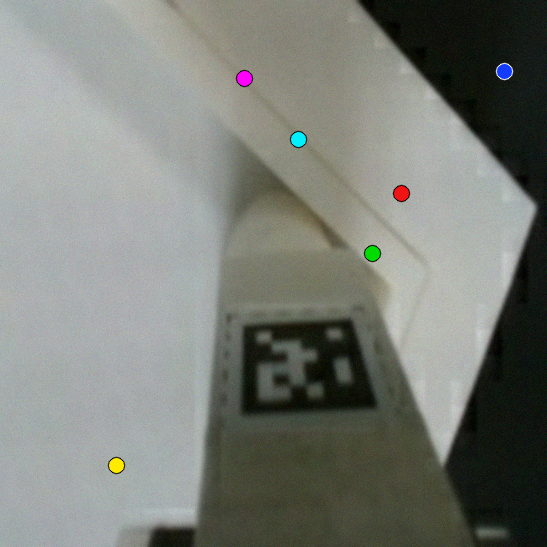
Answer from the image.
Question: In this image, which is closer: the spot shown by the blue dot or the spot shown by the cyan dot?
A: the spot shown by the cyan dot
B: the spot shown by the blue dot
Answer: A

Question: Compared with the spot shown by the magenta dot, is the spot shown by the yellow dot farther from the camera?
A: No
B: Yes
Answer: B

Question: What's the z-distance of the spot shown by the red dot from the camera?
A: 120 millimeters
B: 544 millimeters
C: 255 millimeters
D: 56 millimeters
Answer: A

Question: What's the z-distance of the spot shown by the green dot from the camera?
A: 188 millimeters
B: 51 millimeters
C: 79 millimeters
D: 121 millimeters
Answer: D

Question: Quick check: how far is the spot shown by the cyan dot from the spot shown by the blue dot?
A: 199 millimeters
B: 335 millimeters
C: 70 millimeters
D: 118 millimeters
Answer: C

